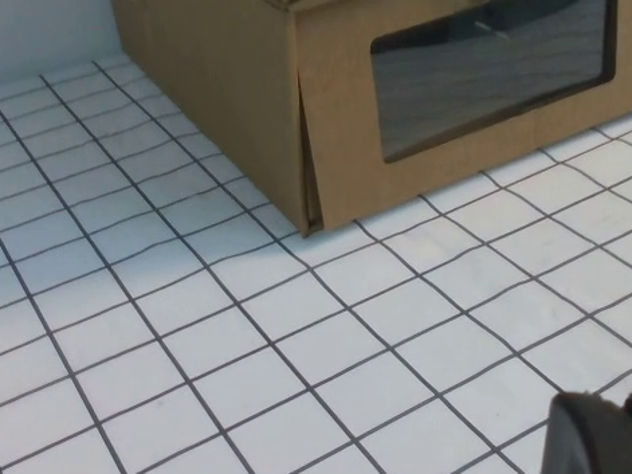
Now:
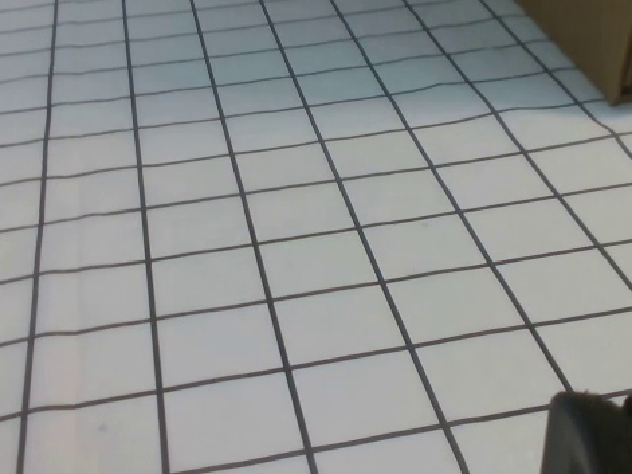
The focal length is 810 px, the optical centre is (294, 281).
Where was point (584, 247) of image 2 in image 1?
[298, 393]
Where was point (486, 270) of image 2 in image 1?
[219, 440]
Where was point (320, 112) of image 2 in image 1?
[44, 299]
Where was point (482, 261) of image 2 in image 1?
[215, 430]
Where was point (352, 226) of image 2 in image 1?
[91, 424]
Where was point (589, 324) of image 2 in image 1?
[311, 473]
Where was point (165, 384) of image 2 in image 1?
out of view
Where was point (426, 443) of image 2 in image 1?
out of view
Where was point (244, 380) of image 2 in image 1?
out of view
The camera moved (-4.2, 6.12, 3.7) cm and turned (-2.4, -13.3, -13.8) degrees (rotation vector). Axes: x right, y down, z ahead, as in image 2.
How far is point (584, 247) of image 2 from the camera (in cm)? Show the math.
Same point in image 1: (298, 393)
Lens distortion: small
Corrected for the turn = (298, 393) rotated by (2.4, 13.3, 13.8) degrees = (464, 382)
Shift in y = 382 - 247 = 135 px
Pixels from centre = 382 - 281 = 101 px
Depth = (focal length · move down - pixels from centre · move ahead) / shift = (810 · 6.12 - 101 · 3.7) / 135 = (4957.2 - 373.7) / 135 = 4583.5 / 135 = 34.0 cm
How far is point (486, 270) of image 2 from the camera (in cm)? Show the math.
Same point in image 1: (219, 440)
Lens distortion: small
Corrected for the turn = (219, 440) rotated by (2.4, 13.3, 13.8) degrees = (374, 406)
Shift in y = 406 - 270 = 136 px
Pixels from centre = 406 - 281 = 125 px
Depth = (focal length · move down - pixels from centre · move ahead) / shift = (810 · 6.12 - 125 · 3.7) / 136 = (4957.2 - 462.5) / 136 = 4494.7 / 136 = 33.0 cm
